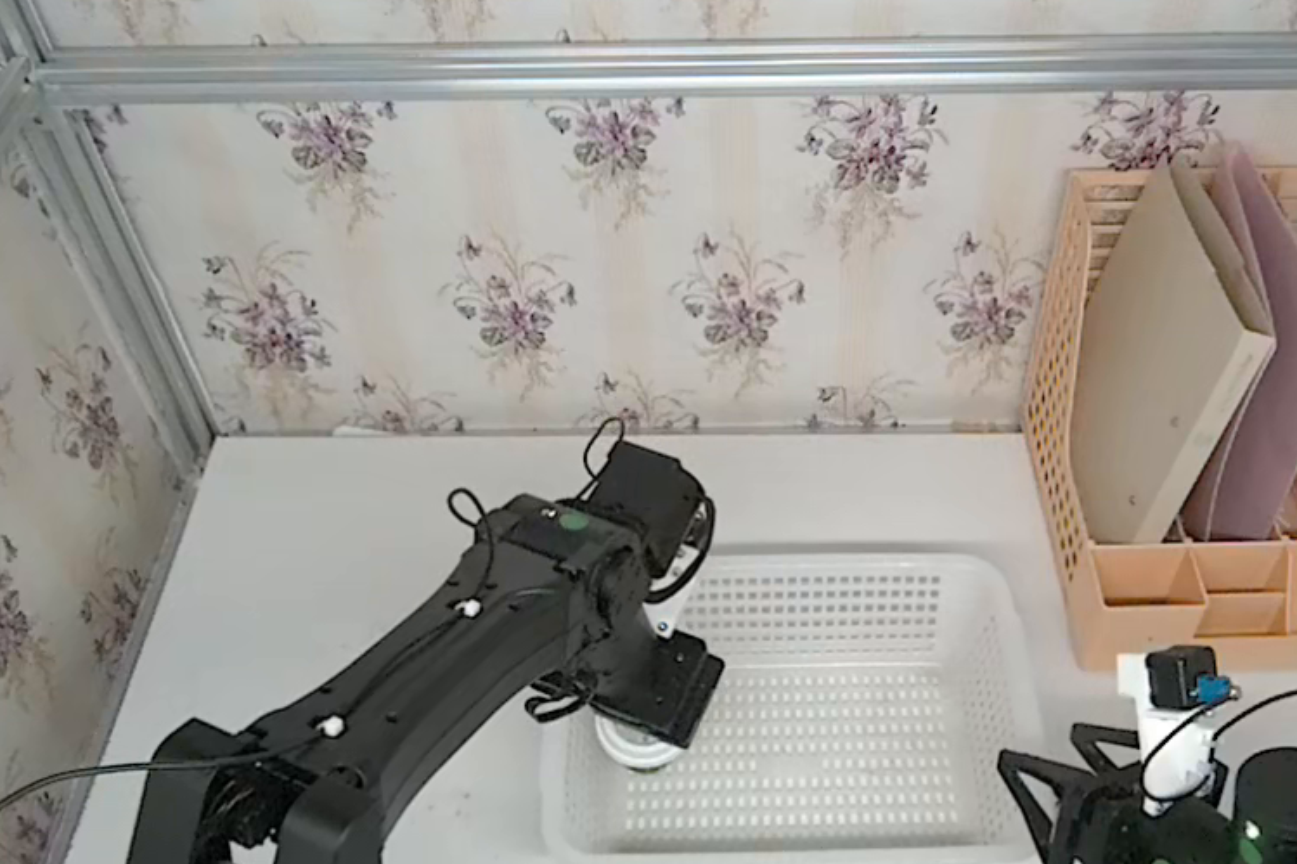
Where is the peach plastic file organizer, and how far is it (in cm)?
(1237, 381), 90.1 cm
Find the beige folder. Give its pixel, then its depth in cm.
(1171, 303), 99.4 cm
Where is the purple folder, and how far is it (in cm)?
(1244, 478), 105.4 cm
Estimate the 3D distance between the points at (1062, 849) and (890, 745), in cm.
30.0
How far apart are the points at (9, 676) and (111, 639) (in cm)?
14.7
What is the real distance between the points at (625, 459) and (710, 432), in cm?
51.8
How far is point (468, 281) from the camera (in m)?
1.153
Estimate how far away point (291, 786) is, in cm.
50.6
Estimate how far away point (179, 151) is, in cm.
105.2
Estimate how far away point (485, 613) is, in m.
0.593
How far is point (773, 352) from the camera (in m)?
1.205
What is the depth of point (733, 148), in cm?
105.9
